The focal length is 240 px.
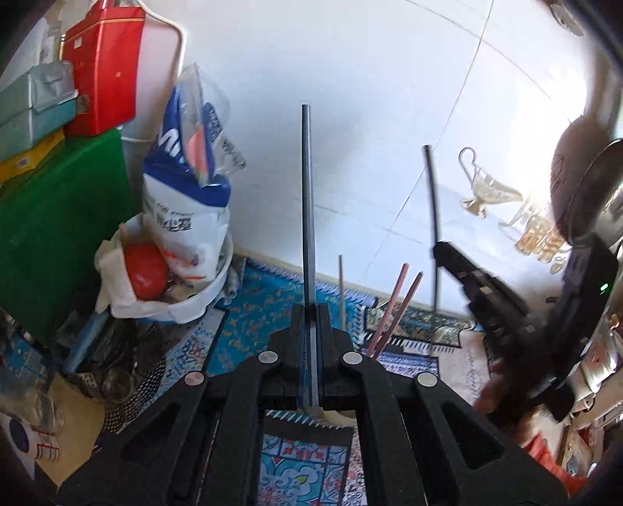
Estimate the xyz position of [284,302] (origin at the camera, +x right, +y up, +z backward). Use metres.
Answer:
(-0.047, -0.089, -0.404)

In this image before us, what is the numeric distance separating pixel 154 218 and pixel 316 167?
0.201m

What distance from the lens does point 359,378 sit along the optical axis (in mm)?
71

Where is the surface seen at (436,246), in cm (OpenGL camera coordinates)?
(10.7, 0.3, -18.6)

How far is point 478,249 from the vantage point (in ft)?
1.029

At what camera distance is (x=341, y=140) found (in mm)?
258

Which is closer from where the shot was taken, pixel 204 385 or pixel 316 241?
pixel 204 385

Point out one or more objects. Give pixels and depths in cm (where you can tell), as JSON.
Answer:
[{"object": "grey chopstick", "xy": [308, 218]}, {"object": "patterned blue cloth", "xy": [253, 308], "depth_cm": 38.0}, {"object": "red tin", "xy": [101, 66]}, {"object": "red tomato", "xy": [146, 271], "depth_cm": 23.5}, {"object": "thin grey stick", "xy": [341, 288], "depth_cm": 39.7}, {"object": "white bowl", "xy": [203, 300], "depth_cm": 27.2}]

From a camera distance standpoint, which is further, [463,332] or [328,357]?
[463,332]

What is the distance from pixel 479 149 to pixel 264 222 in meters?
0.321

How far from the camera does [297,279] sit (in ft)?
1.323

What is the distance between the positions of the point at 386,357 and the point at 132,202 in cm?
50.9

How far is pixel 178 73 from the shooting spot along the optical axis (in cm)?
21.2

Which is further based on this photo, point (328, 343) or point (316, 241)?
point (316, 241)

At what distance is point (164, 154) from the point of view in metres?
0.166

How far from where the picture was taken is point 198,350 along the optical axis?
303mm

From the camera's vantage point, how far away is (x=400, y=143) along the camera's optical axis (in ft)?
0.804

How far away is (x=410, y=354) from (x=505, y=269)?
0.777 feet
